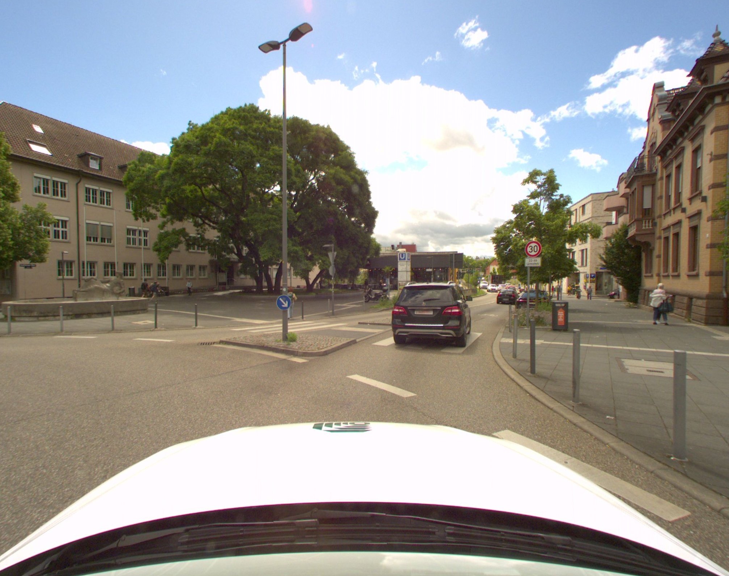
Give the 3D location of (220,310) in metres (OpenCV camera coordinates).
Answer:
(-8.72, 1.32, 20.30)

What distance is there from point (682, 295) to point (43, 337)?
26791mm

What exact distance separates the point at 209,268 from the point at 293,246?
21.9 m

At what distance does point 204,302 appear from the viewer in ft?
82.7

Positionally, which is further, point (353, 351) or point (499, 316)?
point (499, 316)

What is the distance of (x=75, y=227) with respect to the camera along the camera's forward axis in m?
29.4

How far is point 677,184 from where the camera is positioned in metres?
19.5

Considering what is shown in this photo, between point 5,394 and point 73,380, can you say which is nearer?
point 5,394

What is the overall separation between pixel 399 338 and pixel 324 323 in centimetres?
689

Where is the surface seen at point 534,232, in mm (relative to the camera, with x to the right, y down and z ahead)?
(6745, -2221, 14817)

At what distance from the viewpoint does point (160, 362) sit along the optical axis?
7.18 meters

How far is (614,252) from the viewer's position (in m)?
27.8

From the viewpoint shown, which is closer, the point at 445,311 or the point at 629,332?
the point at 445,311

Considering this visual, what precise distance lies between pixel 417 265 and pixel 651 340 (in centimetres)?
3528

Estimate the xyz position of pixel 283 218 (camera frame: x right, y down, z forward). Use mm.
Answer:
(-5951, -4931, 24848)

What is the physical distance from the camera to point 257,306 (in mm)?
23433

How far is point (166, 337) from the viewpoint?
10889 mm

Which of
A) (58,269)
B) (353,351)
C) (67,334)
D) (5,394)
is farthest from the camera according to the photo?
(58,269)

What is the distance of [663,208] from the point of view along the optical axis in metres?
21.9

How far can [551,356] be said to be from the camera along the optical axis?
7967 mm

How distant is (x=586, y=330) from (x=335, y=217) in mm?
19047

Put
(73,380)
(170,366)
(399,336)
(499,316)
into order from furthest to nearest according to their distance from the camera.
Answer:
(499,316), (399,336), (170,366), (73,380)

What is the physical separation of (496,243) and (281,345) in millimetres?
11357
